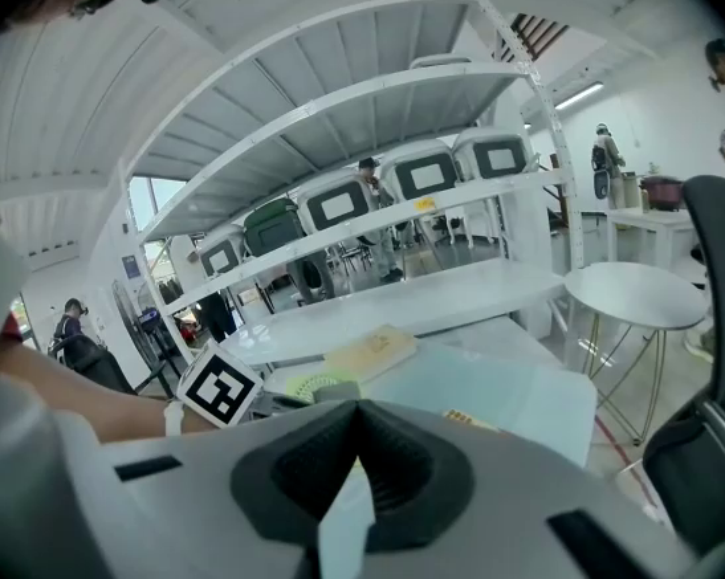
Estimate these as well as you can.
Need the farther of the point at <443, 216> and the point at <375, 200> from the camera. the point at <443, 216>
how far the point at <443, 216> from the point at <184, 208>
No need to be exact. about 4.63m
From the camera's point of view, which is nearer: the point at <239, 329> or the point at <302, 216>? the point at <302, 216>
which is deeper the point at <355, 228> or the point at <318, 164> the point at <318, 164>
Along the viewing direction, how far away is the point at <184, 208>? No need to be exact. about 0.76m
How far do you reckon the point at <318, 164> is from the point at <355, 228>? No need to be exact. about 0.73m
